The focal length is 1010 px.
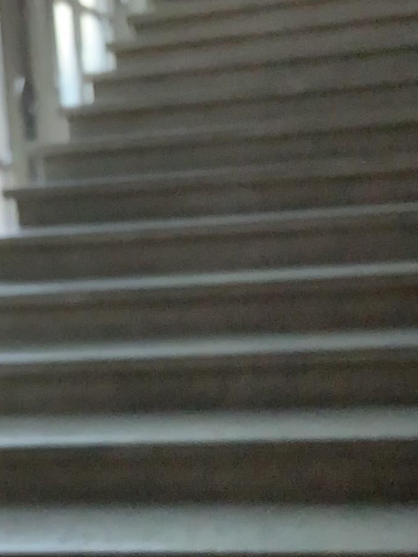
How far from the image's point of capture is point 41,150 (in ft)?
13.7

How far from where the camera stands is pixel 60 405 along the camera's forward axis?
272 cm

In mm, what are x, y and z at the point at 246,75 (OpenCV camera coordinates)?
(157, -847, 4310)

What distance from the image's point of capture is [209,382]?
8.84 ft

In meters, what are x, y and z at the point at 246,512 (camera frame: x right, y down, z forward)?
(0.09, 0.54, 2.31)

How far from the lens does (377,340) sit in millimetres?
2728

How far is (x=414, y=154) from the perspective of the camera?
133 inches

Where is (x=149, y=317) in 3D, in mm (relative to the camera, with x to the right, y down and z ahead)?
(-177, 115, 2981)

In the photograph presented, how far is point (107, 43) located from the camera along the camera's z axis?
192 inches

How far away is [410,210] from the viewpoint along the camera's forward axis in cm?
318

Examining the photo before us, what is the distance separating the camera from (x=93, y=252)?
11.0ft

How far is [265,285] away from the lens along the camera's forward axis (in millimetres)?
3038
